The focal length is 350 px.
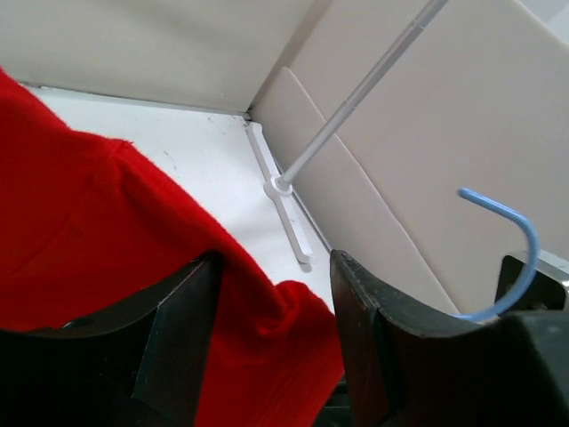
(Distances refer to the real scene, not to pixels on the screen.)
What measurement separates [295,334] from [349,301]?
0.158 feet

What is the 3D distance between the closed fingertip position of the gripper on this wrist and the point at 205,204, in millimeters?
483

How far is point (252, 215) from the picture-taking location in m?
0.670

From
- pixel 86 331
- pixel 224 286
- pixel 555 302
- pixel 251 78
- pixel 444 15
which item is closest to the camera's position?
pixel 86 331

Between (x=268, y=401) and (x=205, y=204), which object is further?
(x=205, y=204)

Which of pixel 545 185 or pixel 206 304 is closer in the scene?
pixel 206 304

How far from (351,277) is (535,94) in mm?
609

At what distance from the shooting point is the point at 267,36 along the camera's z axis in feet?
2.416

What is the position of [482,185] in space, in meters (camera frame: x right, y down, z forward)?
(0.343, -0.058, 0.605)

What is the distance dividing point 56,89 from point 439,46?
0.659 meters

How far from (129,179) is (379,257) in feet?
2.194

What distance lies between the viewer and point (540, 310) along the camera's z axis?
17.3 centimetres

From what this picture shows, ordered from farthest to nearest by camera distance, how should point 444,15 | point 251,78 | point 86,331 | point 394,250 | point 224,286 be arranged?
1. point 251,78
2. point 394,250
3. point 444,15
4. point 224,286
5. point 86,331

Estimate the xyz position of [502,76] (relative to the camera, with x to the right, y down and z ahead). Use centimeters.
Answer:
(35.5, -23.3, 56.6)

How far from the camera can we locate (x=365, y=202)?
748mm

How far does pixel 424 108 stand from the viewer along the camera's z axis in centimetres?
65.0

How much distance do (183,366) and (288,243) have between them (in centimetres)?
59.5

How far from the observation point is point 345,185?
2.541 feet

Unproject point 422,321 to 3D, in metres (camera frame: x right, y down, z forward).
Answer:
(0.028, 0.021, 0.071)

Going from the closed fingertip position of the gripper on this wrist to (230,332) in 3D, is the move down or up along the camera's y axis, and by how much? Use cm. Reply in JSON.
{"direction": "down", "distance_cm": 3.2}

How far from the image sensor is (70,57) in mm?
546

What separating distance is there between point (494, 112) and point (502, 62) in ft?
0.257

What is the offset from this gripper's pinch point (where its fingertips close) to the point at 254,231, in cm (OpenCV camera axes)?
(-5.4, 0.8, 50.0)

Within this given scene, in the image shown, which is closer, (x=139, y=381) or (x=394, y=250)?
(x=139, y=381)

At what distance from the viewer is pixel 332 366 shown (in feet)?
0.477

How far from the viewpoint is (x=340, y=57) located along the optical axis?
0.742 metres

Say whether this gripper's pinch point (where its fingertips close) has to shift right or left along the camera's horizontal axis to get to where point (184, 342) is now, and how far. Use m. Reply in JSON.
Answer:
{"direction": "left", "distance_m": 0.023}
